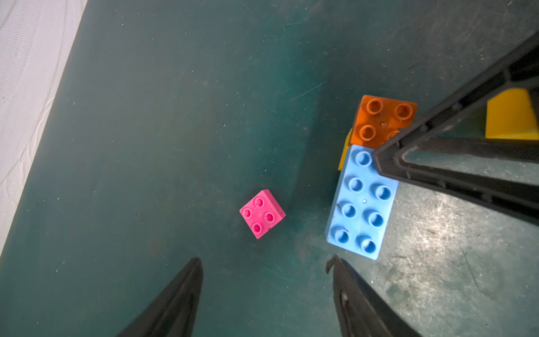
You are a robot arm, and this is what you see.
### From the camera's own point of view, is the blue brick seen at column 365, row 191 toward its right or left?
Right

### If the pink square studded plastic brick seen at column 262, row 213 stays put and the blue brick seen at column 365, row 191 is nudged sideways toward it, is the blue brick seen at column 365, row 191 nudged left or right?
Left

